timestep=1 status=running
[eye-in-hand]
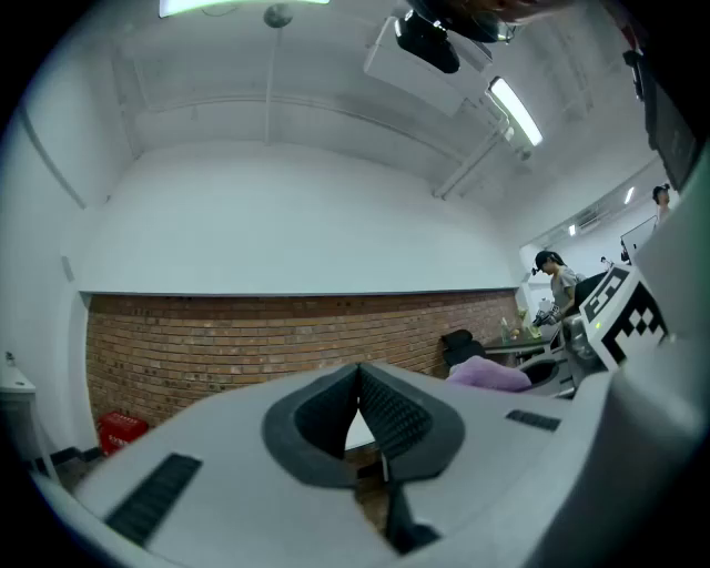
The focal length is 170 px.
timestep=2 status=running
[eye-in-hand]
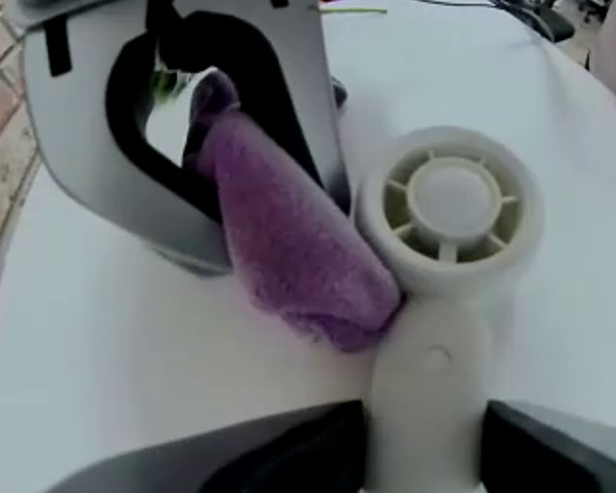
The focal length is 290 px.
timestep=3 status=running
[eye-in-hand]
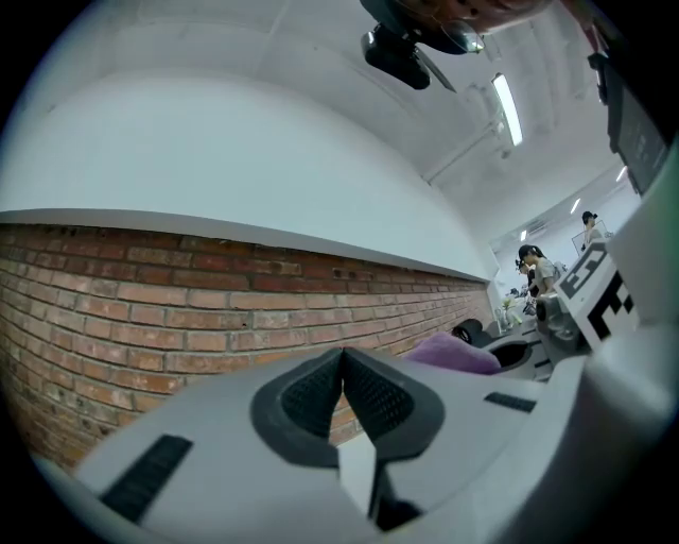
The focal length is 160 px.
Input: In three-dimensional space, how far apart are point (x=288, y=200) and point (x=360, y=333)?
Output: 538 mm
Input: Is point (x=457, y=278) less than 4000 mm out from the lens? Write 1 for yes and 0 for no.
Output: 1
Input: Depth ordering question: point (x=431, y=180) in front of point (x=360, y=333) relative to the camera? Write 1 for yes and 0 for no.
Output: 0
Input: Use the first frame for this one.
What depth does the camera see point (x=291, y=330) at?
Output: 1031 mm
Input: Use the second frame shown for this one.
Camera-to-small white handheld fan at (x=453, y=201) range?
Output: 91 mm
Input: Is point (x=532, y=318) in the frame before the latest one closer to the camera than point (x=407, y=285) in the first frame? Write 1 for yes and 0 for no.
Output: 1
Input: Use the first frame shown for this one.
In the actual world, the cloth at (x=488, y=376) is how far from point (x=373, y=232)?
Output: 1356 mm
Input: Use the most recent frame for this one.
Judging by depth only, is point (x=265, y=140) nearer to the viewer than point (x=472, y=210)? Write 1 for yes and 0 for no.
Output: 1
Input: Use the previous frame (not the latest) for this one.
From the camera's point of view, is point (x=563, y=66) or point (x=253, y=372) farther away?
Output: Point (x=563, y=66)
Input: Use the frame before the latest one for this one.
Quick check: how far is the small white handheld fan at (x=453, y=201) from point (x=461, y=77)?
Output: 159 mm
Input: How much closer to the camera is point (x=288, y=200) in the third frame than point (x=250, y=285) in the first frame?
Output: 436 mm
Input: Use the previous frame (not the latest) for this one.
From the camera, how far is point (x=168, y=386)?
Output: 138 mm
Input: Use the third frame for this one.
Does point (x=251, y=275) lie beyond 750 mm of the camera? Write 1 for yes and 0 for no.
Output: 0
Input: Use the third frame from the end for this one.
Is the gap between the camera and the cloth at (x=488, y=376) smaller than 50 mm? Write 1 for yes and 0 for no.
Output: 0
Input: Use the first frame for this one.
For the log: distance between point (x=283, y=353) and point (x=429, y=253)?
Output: 1519 mm
